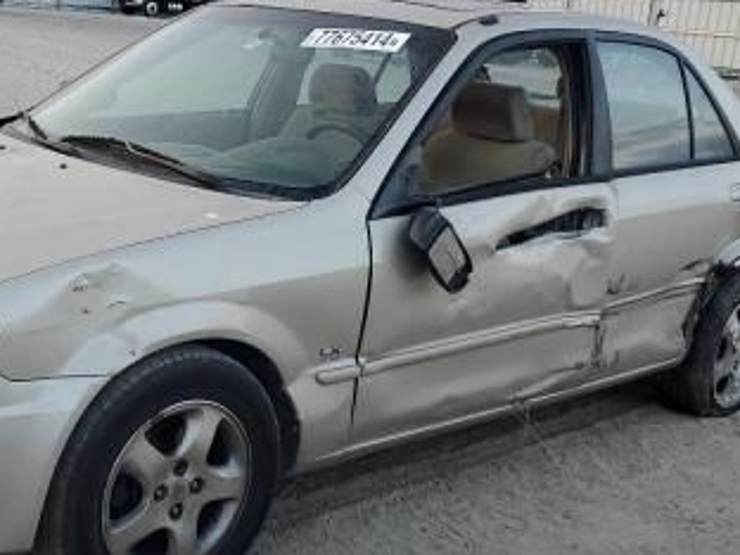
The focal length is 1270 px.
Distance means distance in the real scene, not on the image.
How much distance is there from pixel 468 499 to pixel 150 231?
162 centimetres

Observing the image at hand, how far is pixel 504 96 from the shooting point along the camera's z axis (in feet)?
13.8

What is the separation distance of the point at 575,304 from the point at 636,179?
571 millimetres

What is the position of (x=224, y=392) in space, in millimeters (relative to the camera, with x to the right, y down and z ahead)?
(-372, 294, 3222)

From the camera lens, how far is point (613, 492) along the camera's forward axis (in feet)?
14.7

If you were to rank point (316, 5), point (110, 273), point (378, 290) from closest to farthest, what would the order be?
point (110, 273) → point (378, 290) → point (316, 5)

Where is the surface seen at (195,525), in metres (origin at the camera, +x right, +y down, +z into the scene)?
(-0.46, 0.65, 3.29)

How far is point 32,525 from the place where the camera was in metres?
2.88

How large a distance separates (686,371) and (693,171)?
81cm

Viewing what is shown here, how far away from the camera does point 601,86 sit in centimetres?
456

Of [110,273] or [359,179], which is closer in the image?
[110,273]

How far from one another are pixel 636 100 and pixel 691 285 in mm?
754

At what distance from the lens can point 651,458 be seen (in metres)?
4.83

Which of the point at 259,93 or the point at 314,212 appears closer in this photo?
the point at 314,212

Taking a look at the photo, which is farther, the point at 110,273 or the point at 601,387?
the point at 601,387

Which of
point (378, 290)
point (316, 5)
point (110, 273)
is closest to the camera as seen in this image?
point (110, 273)

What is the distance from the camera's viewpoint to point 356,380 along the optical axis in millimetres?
3625

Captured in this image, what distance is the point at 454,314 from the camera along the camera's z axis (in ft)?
12.6

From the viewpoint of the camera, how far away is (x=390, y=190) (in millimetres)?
3672

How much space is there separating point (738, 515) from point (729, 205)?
4.16 ft

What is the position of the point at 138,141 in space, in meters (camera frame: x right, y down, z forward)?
(-0.73, -0.43, 3.95)

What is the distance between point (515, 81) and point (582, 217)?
1.64ft

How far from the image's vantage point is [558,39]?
14.6 ft
